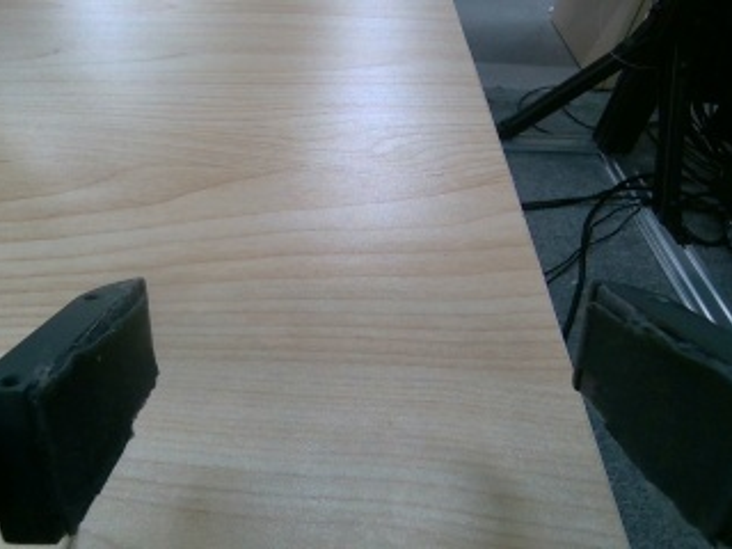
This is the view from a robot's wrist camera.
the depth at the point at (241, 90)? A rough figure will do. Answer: 228 mm
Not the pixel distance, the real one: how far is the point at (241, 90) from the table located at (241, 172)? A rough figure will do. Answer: 64 mm
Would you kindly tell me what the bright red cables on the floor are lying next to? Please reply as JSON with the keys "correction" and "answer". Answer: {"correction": "The cables on the floor are black, not bright red.", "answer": "They lie next to dark, slanted legs."}
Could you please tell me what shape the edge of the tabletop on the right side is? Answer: A straight line
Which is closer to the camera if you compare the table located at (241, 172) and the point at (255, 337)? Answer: the point at (255, 337)
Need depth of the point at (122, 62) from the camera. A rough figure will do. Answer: 239 mm
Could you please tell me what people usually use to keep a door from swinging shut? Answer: A doorstop
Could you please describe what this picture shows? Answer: A light wood-grain tabletop with nothing resting on it is seen between two dark gripper fingers, with black cables and dark legs on a grey floor to the right.
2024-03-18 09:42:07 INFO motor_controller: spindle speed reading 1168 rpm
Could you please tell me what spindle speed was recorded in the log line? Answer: The recorded spindle speed was 1168 rpm.
